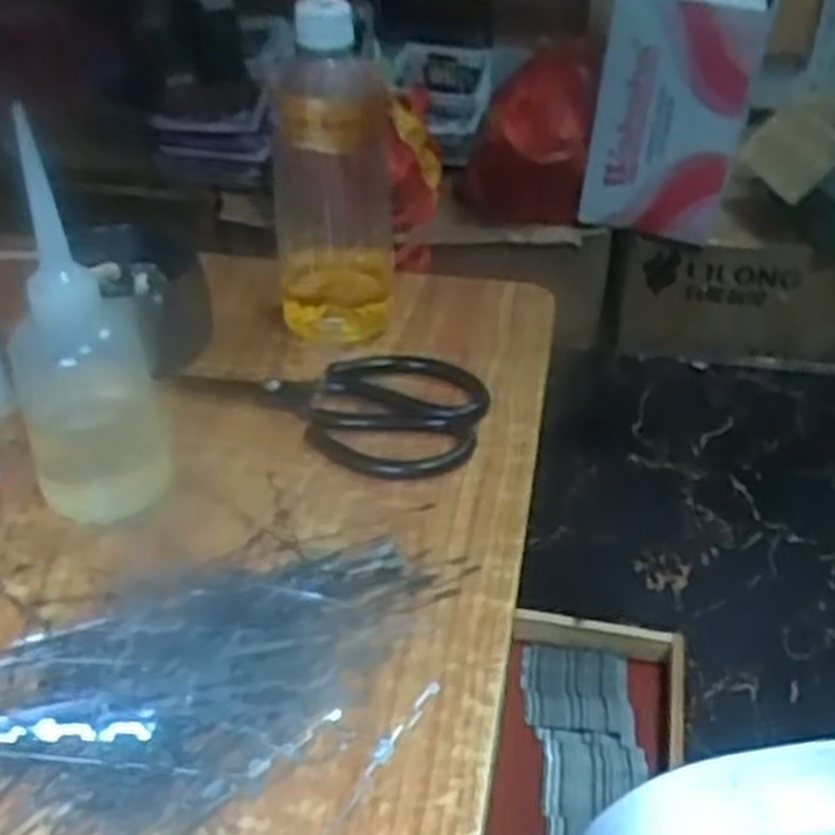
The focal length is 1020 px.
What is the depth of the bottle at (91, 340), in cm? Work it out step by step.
Edges: (17, 103), (120, 520)
Actual size ≈ 19.5 cm
Apparent size = √((120 − 17)² + (520 − 103)²) = 430 px
Depth = focal length × actual size / apparent size = 1020 × 19.5 / 430 = 46.3 cm
